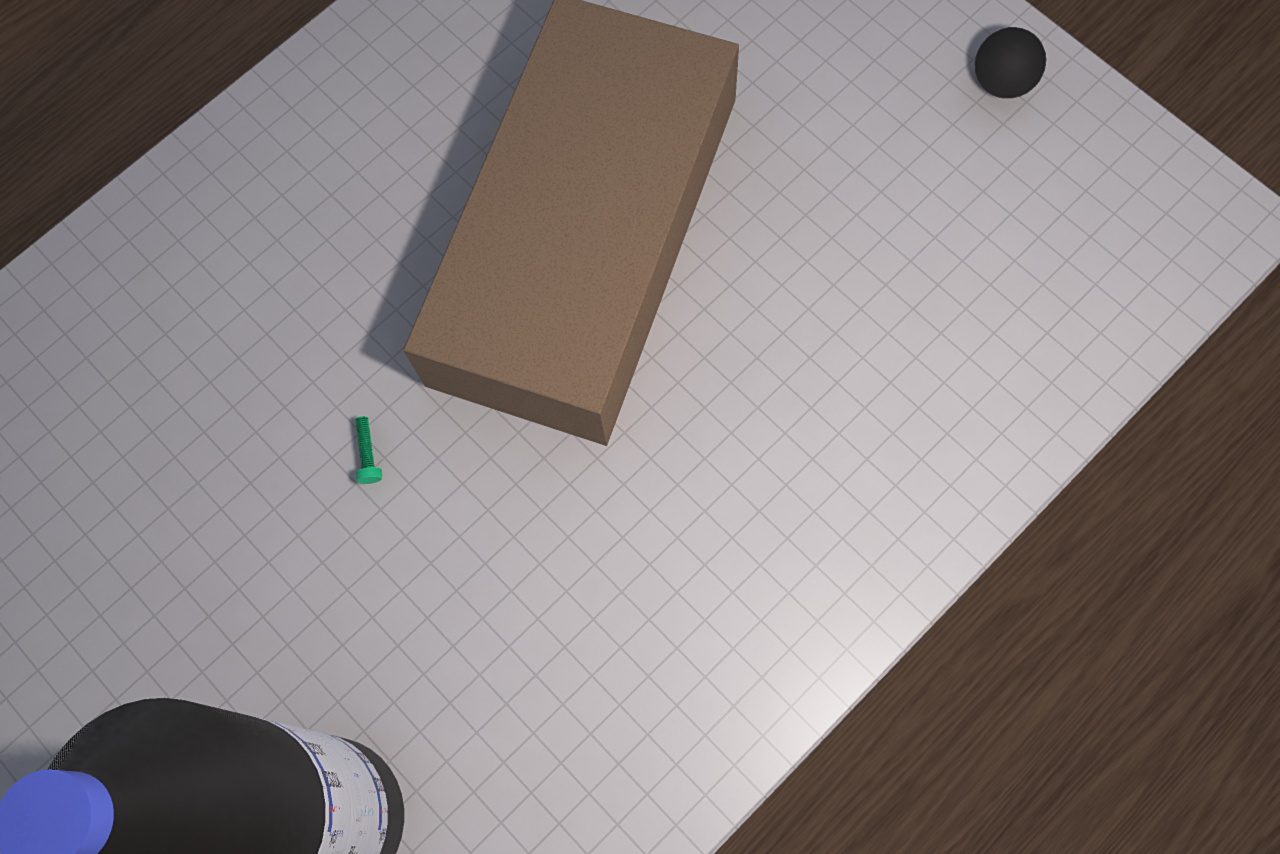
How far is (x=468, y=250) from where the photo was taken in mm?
709

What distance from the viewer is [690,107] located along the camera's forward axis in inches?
28.80

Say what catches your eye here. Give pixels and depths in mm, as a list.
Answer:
- box [576, 219]: 712 mm

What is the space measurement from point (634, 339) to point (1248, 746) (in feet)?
3.434

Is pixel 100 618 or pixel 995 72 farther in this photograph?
pixel 995 72

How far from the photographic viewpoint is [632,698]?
69.3cm

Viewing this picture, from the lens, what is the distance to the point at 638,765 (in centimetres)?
68.2

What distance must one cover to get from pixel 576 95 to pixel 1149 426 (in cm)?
102.9

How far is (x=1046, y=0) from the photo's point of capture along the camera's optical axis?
1.693 metres

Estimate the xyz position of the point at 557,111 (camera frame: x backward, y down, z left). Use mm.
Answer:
(-734, -185, 48)

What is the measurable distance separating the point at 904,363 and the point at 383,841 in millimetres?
396

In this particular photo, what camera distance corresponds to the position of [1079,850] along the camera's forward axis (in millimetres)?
1369

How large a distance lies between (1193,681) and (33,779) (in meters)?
1.326

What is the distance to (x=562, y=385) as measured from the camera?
683 millimetres

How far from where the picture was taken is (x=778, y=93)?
804 millimetres

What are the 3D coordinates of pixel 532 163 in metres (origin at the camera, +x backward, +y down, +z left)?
(-0.724, -0.152, 0.062)

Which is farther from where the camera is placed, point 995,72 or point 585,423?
point 995,72
